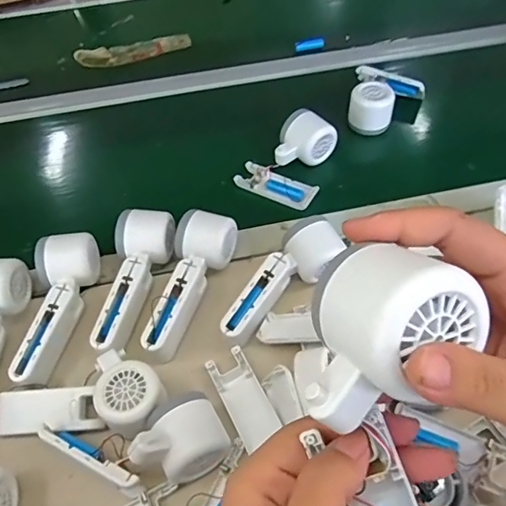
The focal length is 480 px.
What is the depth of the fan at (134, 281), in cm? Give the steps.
Edges: (151, 210), (118, 350)
True span: about 15.2 cm
Span in the image = sqrt((151 - 118)^2 + (350 - 210)^2) = 144 px
Depth = focal length * true span / span in the image = 480 * 15.2 / 144 = 50.7 cm
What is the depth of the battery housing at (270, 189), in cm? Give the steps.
Edges: (235, 175), (309, 204)
True span: about 10.2 cm
Span in the image = sqrt((309 - 235)^2 + (204 - 175)^2) = 79 px
Depth = focal length * true span / span in the image = 480 * 10.2 / 79 = 62.0 cm
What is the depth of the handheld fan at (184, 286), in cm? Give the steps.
Edges: (214, 213), (164, 362)
True span: about 16.6 cm
Span in the image = sqrt((214 - 164)^2 + (362 - 213)^2) = 157 px
Depth = focal length * true span / span in the image = 480 * 16.6 / 157 = 50.8 cm
